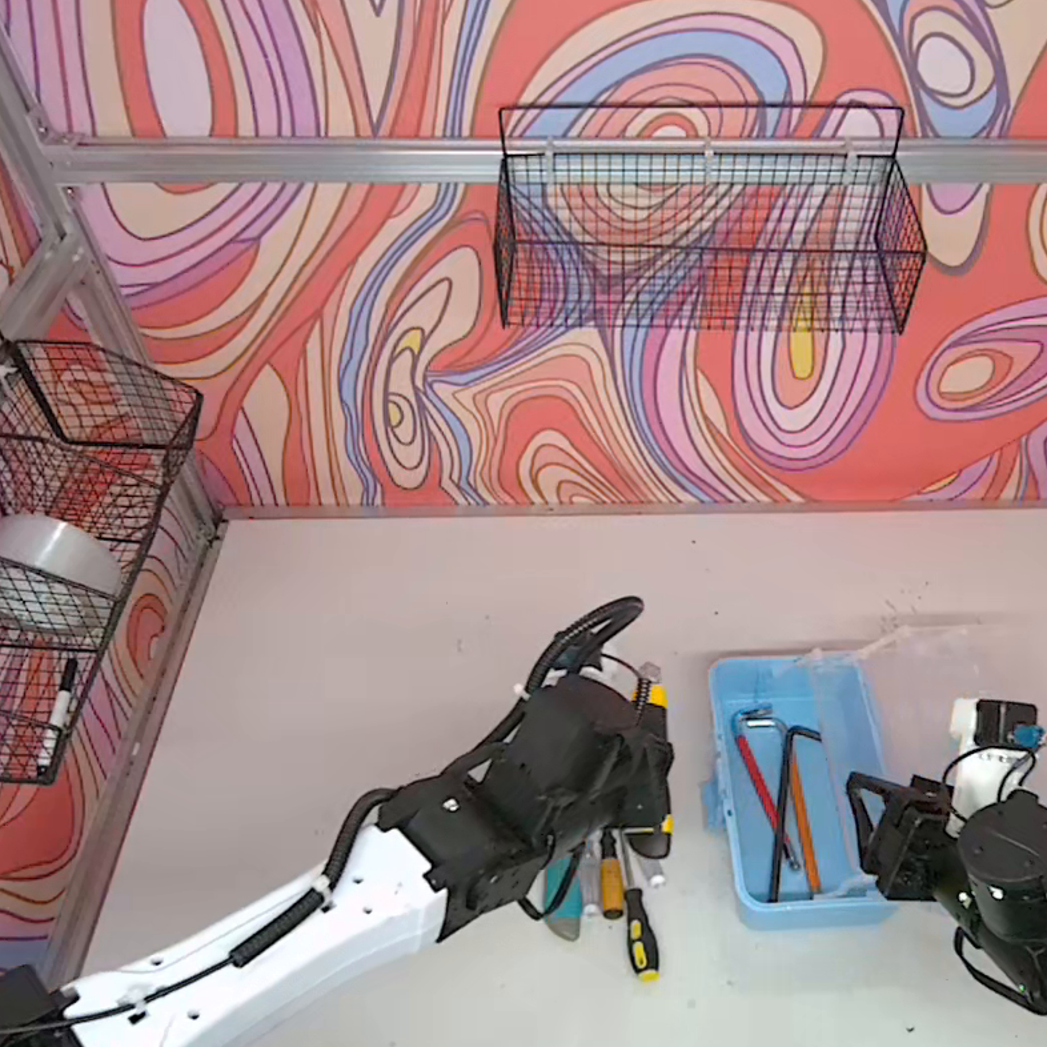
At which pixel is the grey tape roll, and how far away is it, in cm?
(51, 578), 70.9 cm
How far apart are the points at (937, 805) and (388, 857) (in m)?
0.353
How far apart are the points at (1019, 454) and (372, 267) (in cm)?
81.2
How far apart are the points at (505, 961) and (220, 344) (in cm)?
73.5
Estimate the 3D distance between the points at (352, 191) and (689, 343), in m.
0.389
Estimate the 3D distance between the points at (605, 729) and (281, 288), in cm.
70.9
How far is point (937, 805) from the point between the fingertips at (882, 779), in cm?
9.2
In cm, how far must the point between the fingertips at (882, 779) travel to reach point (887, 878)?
10.9
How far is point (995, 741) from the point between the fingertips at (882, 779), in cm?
13.3
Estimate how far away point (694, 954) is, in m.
0.879
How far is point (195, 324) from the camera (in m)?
1.071
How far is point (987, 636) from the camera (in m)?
0.973
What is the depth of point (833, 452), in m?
1.226
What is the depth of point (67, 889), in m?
0.964
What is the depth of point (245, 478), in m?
1.241
